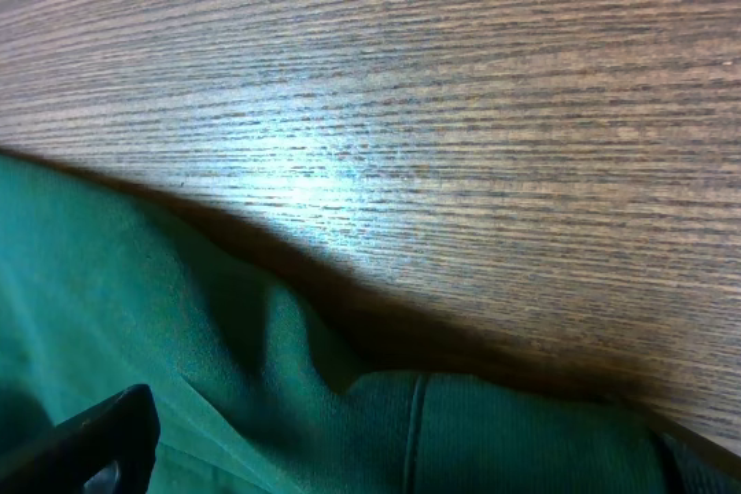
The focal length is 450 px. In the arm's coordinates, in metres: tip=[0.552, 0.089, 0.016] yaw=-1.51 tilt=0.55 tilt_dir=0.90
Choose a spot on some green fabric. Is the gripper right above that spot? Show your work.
Green fabric: pixel (100, 302)
Spot straight below the gripper: (394, 395)
Gap right in the image ~ -0.119 m
Gap up in the image ~ 0.009 m
Image right, in the arm's axes = (cos(yaw), sin(yaw)) = (cos(-1.51), sin(-1.51)) = (0.061, -0.998)
Image up, in the arm's axes = (-sin(yaw), cos(yaw)) = (0.998, 0.061)
Move = gap right * image right + gap up * image up = -0.119 * (0.061, -0.998) + 0.009 * (0.998, 0.061) = (0.002, 0.119) m
Goal = tip + move = (0.552, 0.089) + (0.002, 0.119) = (0.554, 0.208) m
Distance to move = sqrt(0.002**2 + 0.119**2) = 0.119 m
Lined up (within 0.02 m)? 0.119 >= 0.02, so no
